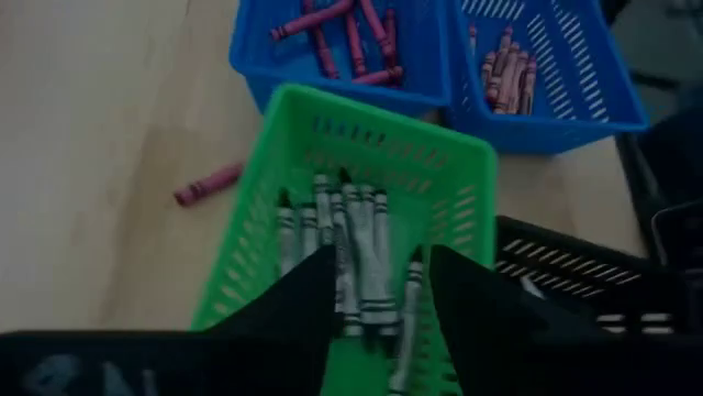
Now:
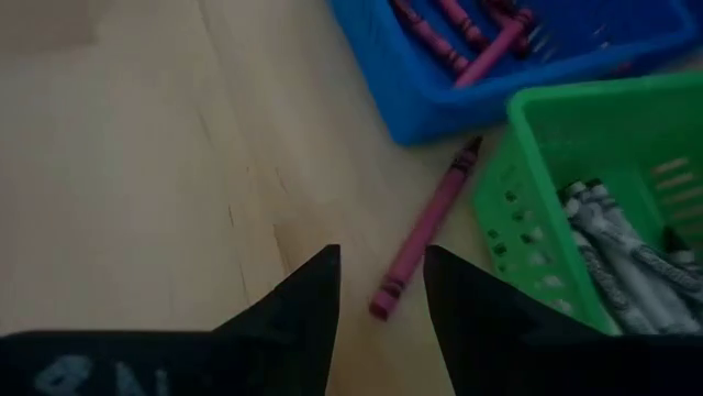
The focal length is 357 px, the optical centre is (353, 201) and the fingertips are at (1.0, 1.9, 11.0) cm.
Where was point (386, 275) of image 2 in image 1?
[198, 182]
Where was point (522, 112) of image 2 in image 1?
[278, 94]
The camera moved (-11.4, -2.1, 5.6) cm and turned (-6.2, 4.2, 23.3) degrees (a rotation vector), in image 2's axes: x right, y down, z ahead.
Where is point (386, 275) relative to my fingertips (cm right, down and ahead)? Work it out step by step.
Match in image 1: (198, 182)
Lens distortion: small
With the camera's turn undone = (198, 182) rotated by (6.2, -4.2, -23.3) degrees = (164, 214)
Parallax in x = 164 - 386 = -222 px
Pixels from centre = 164 - 353 = -189 px
Depth = (focal length * move right - pixels from centre * move ahead) / parallax = (357 * (-11.4) - (-189) * 5.6) / (-222) = (-4069.8 - (-1058.4)) / (-222) = -3011.4 / (-222) = 13.6 cm
Right of the camera = (x - centre x) * depth / focal length = (386 - 353) * 13.6 / 357 = 1.3 cm
Down from the camera = (y - centre y) * depth / focal length = (275 - 201) * 13.6 / 357 = 2.8 cm
From the fingertips = (right, down, depth) - fingertips = (1.3, 2.8, 13.6) - (1.0, 1.9, 11.0) = (0.3, 0.9, 2.6) cm
Between the fingers? no
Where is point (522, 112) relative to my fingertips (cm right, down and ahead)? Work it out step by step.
Match in image 1: (278, 94)
Lens distortion: small
With the camera's turn undone = (278, 94) rotated by (6.2, -4.2, -23.3) degrees = (201, 95)
Parallax in x = 201 - 522 = -321 px
Pixels from centre = 201 - 353 = -152 px
Depth = (focal length * move right - pixels from centre * move ahead) / parallax = (357 * (-11.4) - (-152) * 5.6) / (-321) = (-4069.8 - (-851.2)) / (-321) = -3218.6 / (-321) = 10.0 cm
Right of the camera = (x - centre x) * depth / focal length = (522 - 353) * 10.0 / 357 = 4.7 cm
Down from the camera = (y - centre y) * depth / focal length = (112 - 201) * 10.0 / 357 = -2.5 cm
From the fingertips = (right, down, depth) - fingertips = (4.7, -2.5, 10.0) - (1.0, 1.9, 11.0) = (3.7, -4.4, -1.0) cm
Between the fingers? no
